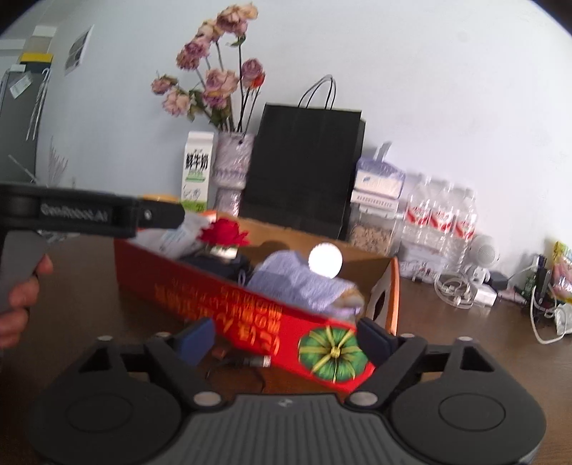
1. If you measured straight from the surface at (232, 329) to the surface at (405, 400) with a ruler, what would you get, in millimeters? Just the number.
203
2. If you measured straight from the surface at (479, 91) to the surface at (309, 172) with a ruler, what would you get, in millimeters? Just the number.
527
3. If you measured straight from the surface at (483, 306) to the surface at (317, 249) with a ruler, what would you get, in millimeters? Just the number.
411
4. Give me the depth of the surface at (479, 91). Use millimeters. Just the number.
447
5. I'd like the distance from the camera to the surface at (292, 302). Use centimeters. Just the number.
23.0
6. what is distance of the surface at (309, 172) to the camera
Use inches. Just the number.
22.9
